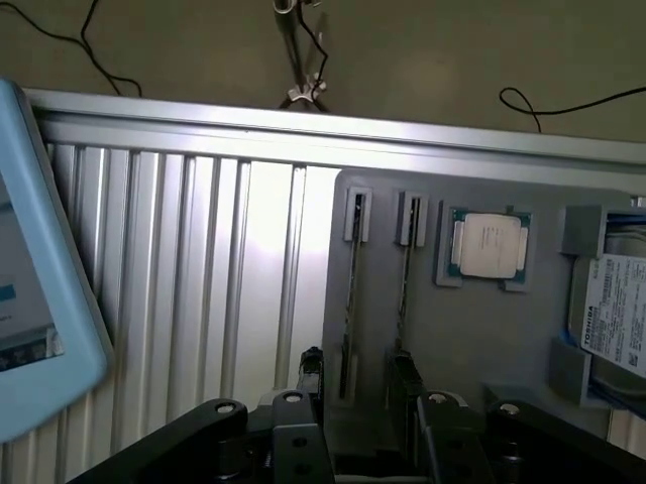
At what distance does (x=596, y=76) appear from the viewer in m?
1.117

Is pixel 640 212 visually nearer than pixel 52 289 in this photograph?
Yes

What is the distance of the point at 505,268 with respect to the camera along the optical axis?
26.2 centimetres

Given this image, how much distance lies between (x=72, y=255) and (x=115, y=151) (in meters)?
0.080

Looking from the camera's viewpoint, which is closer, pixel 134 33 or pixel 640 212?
pixel 640 212

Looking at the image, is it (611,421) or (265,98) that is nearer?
(611,421)

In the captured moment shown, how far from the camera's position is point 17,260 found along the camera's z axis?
0.249 m

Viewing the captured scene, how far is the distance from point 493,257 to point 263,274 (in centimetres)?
15.7

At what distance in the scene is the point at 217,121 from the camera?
280 millimetres

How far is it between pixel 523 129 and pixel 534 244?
102.0 centimetres

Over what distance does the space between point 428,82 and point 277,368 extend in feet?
3.461

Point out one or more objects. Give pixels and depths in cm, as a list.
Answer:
- ram (352,293): 27.4 cm
- grey holder tray (485,343): 27.6 cm
- hard drive (616,308): 22.4 cm
- square silver processor chip (490,247): 26.1 cm

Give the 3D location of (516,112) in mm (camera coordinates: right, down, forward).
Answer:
(553, -383, 1123)

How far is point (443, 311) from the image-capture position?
27.6cm

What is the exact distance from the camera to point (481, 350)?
10.89 inches

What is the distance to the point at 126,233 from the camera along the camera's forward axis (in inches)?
11.27

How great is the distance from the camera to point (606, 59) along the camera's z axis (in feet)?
3.658

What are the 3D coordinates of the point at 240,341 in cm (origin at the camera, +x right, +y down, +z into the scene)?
(-5.9, 6.9, 28.8)
